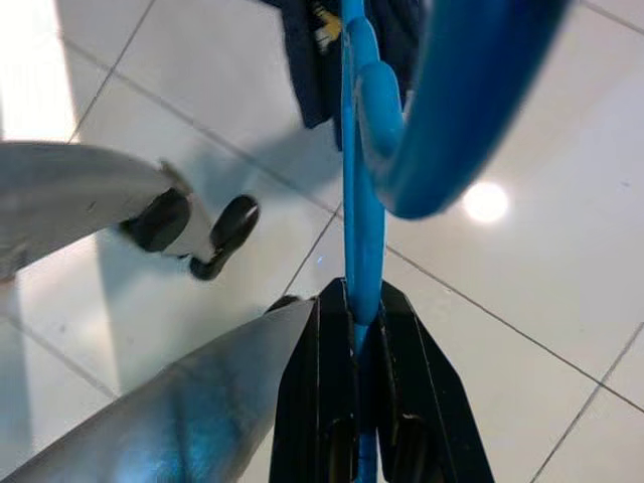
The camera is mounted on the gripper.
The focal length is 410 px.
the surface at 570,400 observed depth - 72.3 cm
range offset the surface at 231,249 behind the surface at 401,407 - 70.4 cm
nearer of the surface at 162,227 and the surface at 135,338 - The surface at 162,227
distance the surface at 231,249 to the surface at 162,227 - 32.4 cm
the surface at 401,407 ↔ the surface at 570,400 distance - 82.7 cm
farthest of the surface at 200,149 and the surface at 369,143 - The surface at 200,149
